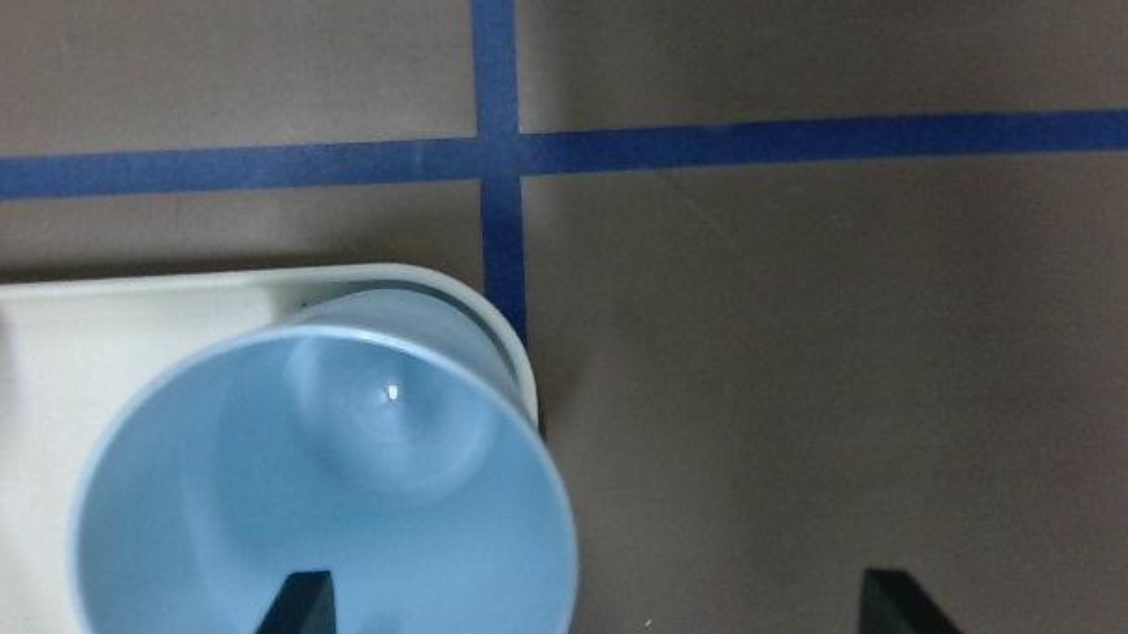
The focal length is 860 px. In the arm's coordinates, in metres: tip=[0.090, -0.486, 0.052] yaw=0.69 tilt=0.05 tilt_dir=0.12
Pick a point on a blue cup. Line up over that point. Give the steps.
Blue cup: at (355, 438)
Spot straight below the gripper: (579, 474)
Gap right in the picture ≈ -0.054 m
Gap up in the picture ≈ 0.013 m
Picture right, in the arm's axes = (cos(yaw), sin(yaw)) = (cos(0.69), sin(0.69)) = (0.771, 0.637)
Picture up, in the arm's axes = (-sin(yaw), cos(yaw)) = (-0.637, 0.771)
Move = gap right × picture right + gap up × picture up = -0.054 × (0.771, 0.637) + 0.013 × (-0.637, 0.771) = (-0.050, -0.024) m
New position = tip + move = (0.090, -0.486) + (-0.050, -0.024) = (0.040, -0.510) m
Distance to move = √((-0.050)² + (-0.024)²) = 0.055 m
Lined up before the move (within 0.02 m)? 0.055 ≥ 0.02, so no
